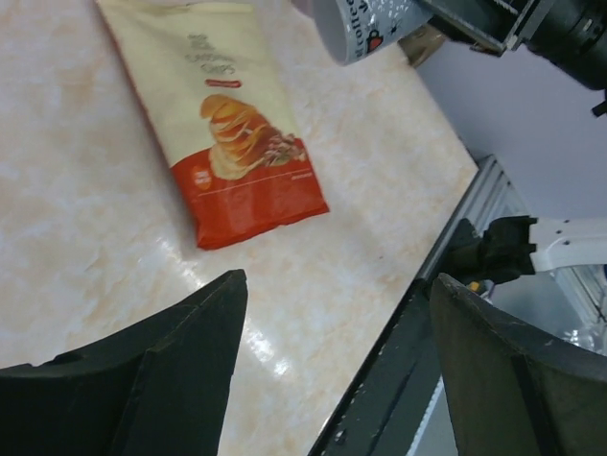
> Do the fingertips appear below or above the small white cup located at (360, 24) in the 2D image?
below
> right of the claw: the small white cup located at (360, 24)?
yep
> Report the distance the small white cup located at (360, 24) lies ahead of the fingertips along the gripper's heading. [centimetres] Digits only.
19.4
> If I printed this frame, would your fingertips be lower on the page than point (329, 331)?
nope
